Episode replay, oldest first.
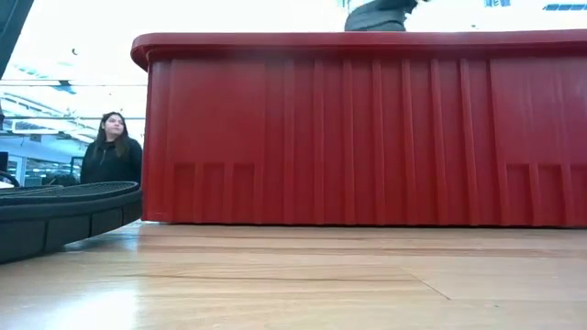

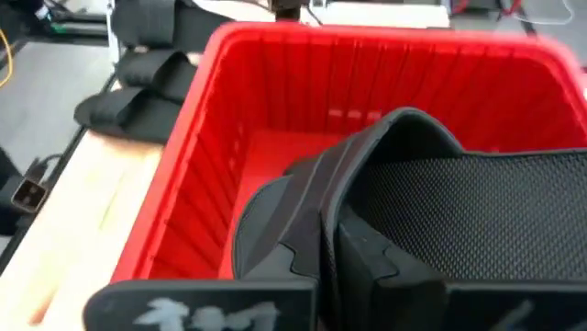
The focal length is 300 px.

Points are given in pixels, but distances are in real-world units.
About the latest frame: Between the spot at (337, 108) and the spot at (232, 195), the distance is 9 in.
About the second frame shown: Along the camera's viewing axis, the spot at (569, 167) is 6 in out.
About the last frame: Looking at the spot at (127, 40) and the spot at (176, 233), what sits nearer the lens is the spot at (176, 233).
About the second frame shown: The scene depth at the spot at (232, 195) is 18 in.
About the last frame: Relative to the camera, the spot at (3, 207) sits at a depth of 17 in.
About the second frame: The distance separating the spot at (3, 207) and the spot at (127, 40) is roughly 15 in.
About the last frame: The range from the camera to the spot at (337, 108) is 19 in.
